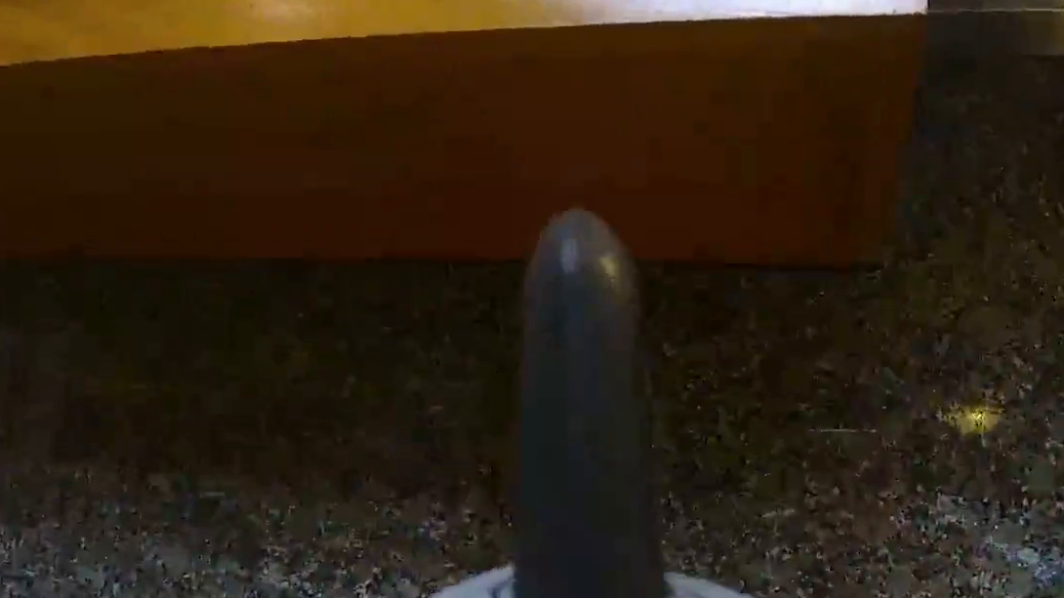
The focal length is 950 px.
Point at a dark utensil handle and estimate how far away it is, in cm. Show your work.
Pixel: (584, 431)
Opposite edges: (514, 596), (665, 580)
Apparent size = sqrt((665 - 514)**2 + (596 - 580)**2) = 152 px
Physical size ~ 1.7 cm
Depth = focal length * physical size / apparent size = 950 * 1.7 / 152 = 10.6 cm
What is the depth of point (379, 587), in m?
0.602
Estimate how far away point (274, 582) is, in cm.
61.8
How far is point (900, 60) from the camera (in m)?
0.352
